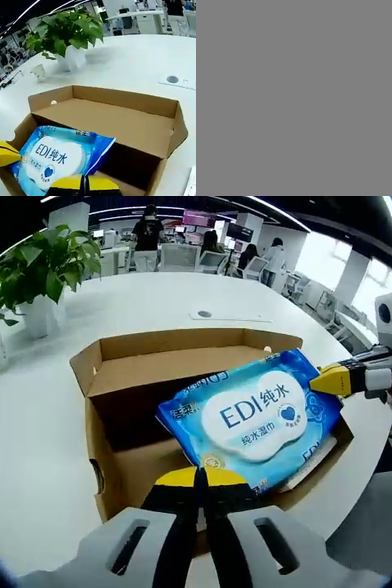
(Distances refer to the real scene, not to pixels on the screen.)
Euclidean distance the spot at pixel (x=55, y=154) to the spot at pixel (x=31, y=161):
0.050 meters.
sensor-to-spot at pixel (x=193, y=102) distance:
0.277 meters.
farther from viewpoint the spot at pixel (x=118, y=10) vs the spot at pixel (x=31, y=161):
The spot at pixel (x=118, y=10).
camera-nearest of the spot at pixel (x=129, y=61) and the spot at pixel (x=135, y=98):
The spot at pixel (x=135, y=98).
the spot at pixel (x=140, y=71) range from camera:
0.452 meters.
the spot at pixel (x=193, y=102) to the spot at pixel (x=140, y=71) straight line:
0.222 meters.
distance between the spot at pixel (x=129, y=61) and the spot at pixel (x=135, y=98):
0.297 meters.
